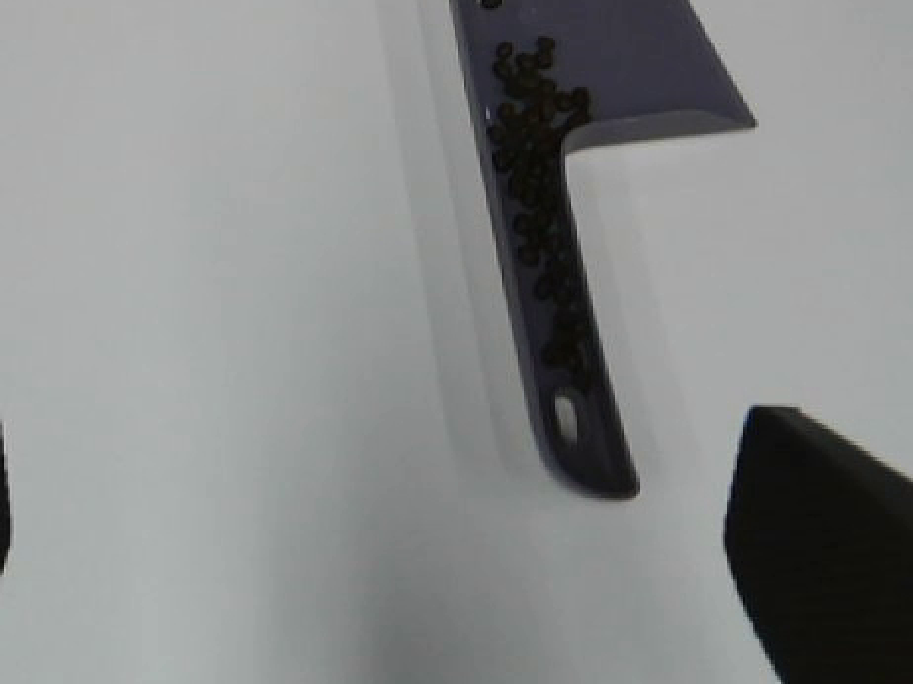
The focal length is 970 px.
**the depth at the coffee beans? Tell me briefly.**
Estimated at 39.2cm.

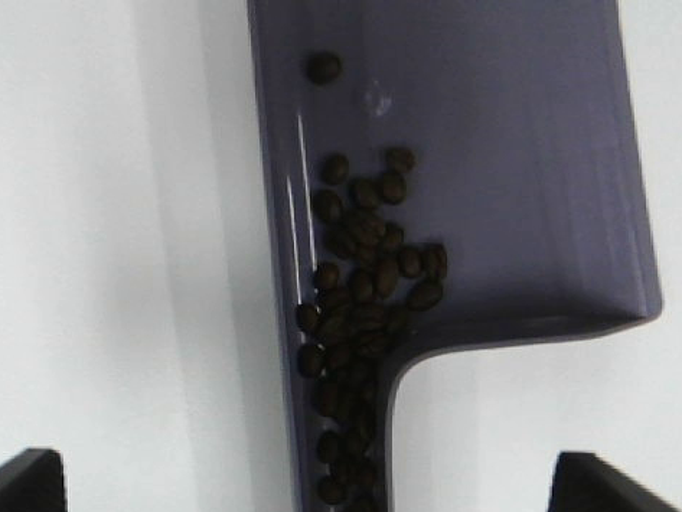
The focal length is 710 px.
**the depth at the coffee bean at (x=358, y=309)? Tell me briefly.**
Estimated at 24.2cm.

